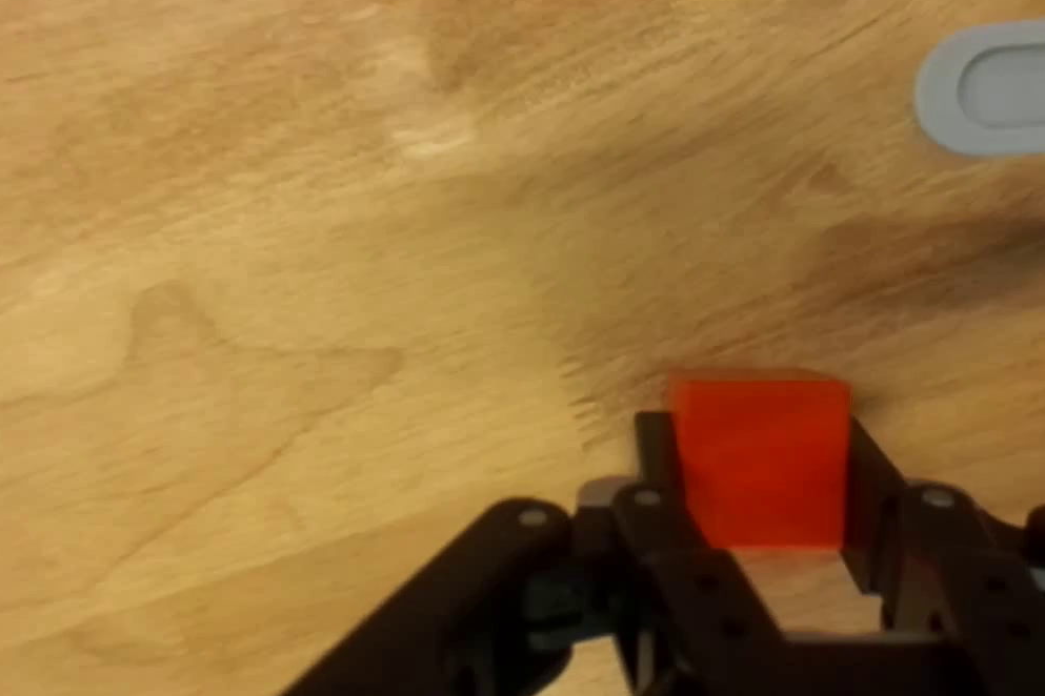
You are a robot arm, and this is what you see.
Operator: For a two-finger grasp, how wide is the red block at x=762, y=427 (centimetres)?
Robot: Looks like 3.1 cm.
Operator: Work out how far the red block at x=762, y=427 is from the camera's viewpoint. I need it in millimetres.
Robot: The red block at x=762, y=427 sits about 147 mm away.
